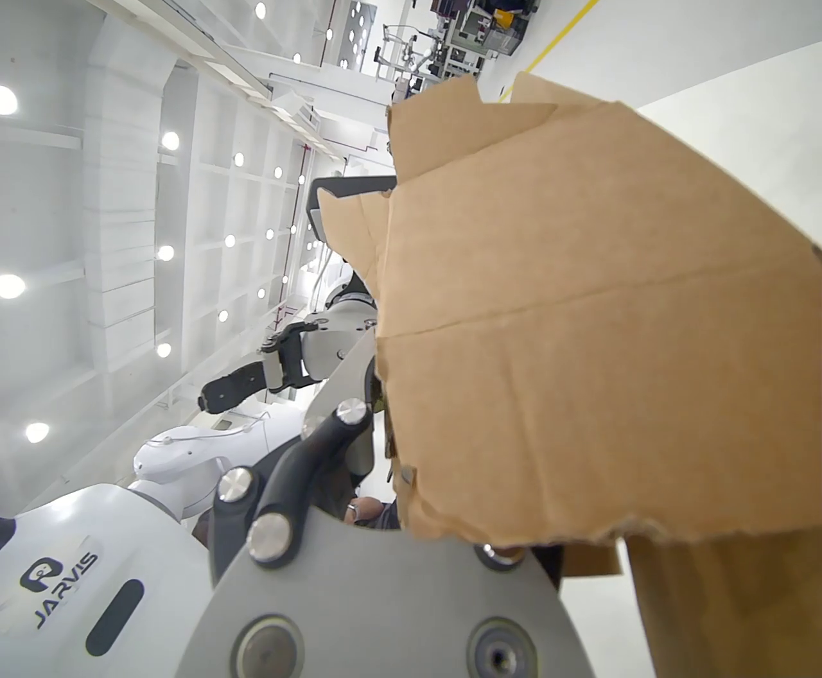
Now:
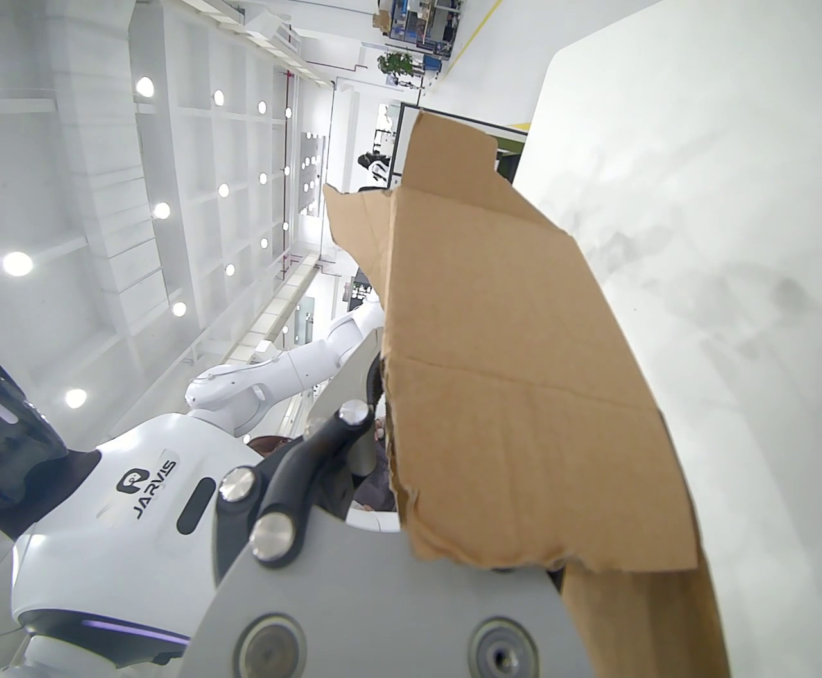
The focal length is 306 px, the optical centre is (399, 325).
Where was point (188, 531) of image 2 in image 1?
[100, 652]
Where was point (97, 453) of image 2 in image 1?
[13, 524]
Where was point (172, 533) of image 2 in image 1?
[79, 653]
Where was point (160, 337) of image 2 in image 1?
[137, 378]
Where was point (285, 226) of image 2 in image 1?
[284, 279]
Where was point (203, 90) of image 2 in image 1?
[225, 151]
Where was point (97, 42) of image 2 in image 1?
[132, 94]
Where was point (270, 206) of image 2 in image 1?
[273, 260]
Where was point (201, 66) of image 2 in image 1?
[227, 129]
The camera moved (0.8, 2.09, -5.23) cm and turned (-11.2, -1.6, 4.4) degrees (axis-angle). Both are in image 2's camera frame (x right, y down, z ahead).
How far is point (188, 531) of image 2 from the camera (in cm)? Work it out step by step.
Same point in image 1: (100, 652)
Lens distortion: too large to triangulate
Depth ≈ 33.7 cm
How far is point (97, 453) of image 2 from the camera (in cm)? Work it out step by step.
Same point in image 1: (13, 524)
Lens distortion: too large to triangulate
Depth ≈ 38.0 cm
